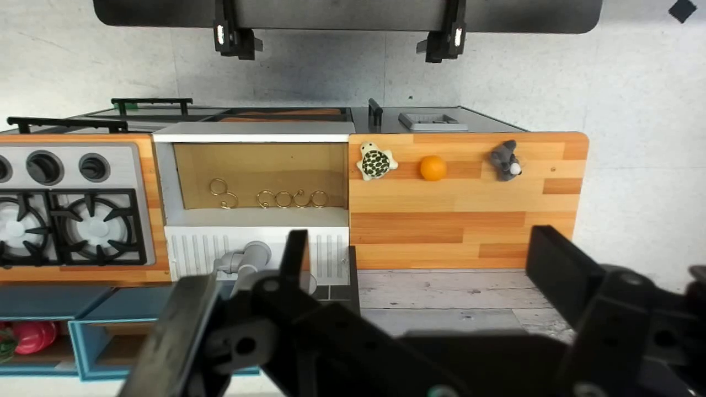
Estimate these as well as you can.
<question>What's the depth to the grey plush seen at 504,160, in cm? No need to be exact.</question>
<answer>65</answer>
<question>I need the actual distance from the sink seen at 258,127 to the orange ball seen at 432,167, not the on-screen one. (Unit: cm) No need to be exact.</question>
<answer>33</answer>
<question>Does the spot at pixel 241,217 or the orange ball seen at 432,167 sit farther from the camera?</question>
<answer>spot at pixel 241,217</answer>
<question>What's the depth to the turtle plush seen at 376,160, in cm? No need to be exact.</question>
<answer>67</answer>
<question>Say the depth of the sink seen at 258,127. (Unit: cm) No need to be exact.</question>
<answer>76</answer>
